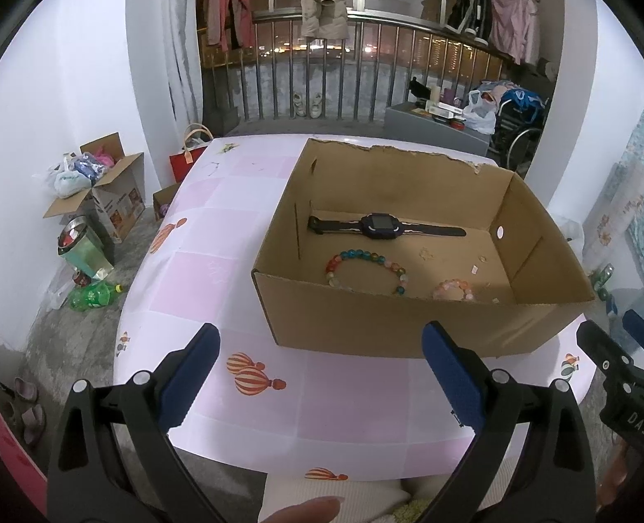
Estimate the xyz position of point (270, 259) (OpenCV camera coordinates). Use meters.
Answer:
(-0.036, -0.002, 0.173)

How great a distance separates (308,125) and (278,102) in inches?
17.03

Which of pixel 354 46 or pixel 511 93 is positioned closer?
pixel 511 93

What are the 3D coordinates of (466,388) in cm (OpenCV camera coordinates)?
(4.6, 4.1, 6.4)

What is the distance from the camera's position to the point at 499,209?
0.320 m

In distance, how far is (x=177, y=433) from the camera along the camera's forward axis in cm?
17.0

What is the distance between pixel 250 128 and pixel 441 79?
1.803 m

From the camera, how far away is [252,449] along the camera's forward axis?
0.169 m

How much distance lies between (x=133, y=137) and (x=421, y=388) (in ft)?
4.526

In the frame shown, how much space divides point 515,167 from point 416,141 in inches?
37.63

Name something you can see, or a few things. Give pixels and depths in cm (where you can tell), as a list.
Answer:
- multicoloured bead bracelet (367, 268)
- black watch (382, 227): 32.8 cm
- pink-checked table (221, 224): 35.3 cm
- open cardboard box (403, 323): 16.8 cm
- pink bead bracelet (454, 290)

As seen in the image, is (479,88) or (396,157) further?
(479,88)

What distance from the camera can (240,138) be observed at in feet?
1.924

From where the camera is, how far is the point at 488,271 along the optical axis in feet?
0.981

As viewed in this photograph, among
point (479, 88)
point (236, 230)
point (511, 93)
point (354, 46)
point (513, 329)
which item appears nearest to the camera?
point (513, 329)

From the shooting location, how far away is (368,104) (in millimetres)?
1967

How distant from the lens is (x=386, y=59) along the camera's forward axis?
63.79 inches

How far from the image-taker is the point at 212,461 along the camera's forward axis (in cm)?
15.8
